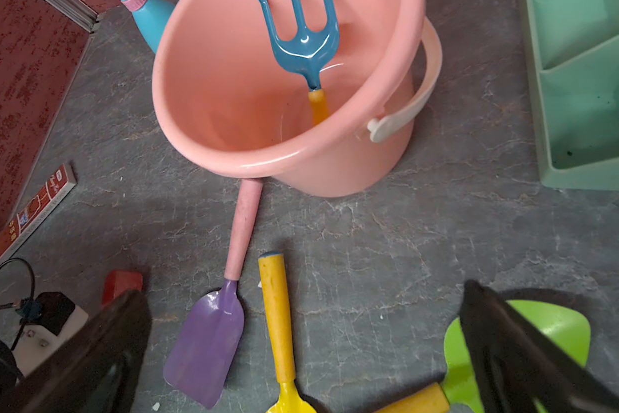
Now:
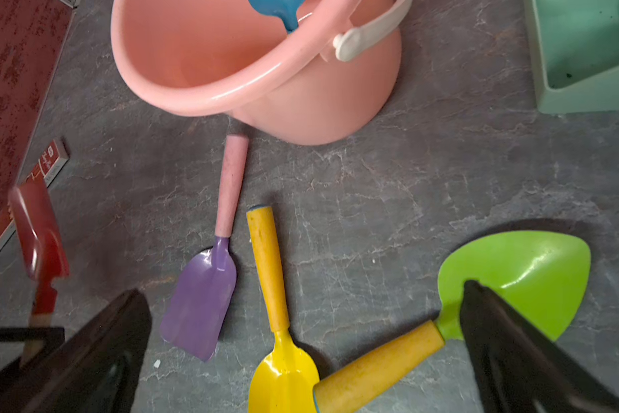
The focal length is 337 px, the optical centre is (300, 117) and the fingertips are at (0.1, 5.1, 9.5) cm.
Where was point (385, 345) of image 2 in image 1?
[392, 405]
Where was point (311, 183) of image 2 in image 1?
[322, 233]
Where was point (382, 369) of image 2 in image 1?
out of view
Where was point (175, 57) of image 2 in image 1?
[205, 108]
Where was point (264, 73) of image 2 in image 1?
[301, 149]
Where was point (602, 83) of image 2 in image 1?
[600, 170]
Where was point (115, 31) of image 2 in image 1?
[156, 85]
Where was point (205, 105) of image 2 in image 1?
[242, 170]
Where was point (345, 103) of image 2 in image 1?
[363, 165]
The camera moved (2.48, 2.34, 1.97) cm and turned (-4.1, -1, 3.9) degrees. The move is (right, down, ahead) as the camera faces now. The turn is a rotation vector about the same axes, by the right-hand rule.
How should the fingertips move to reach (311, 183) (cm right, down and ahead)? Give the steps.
Same point in image 1: (322, 233)
Lens distortion: small
Without the rotation = (322, 233) rotated by (4.1, 1, -3.9) degrees = (334, 205)
Parallax in x = 334 - 311 = 23 px
Pixels from centre = 334 - 300 = 34 px
Depth = (focal length * move right - pixels from centre * move ahead) / parallax = (337 * 2.48 - 34 * 1.97) / 23 = (835.76 - 66.98) / 23 = 768.78 / 23 = 33.4 cm
Right of the camera ≈ 1.1 cm
Down from the camera ≈ 6.1 cm
Offset = (right, down, depth) - fingertips = (1.1, 6.1, 33.4) - (0.1, 5.1, 9.5) = (1.0, 1.0, 23.9) cm
Between the fingers? no
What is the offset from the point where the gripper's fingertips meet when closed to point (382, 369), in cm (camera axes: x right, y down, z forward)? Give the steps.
Same point in image 1: out of view, so can't triangulate
Depth ≈ 24.1 cm
Right of the camera ≈ 5.9 cm
Down from the camera ≈ 16.9 cm
Offset = (right, down, depth) - fingertips = (5.9, 16.9, 24.1) - (0.1, 5.1, 9.5) = (5.8, 11.8, 14.6) cm
Between the fingers? no
